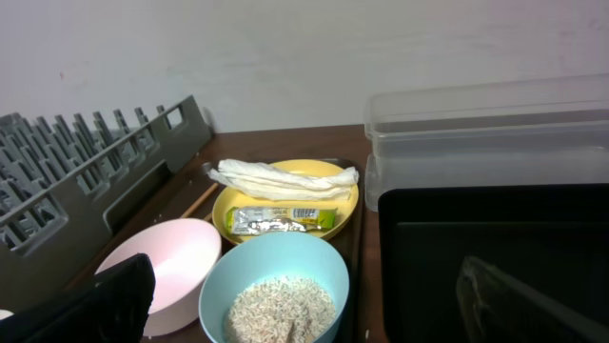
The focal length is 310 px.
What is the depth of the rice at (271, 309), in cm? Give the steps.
Real span ≈ 9.1 cm
Opposite edges: (230, 309), (334, 309)
Apparent span = 334 - 230 = 104 px
Depth = focal length · real span / apparent span = 310 · 9.1 / 104 = 27.1 cm
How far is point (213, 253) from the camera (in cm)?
31.7
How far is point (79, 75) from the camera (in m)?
0.677
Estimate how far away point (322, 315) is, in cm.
25.7
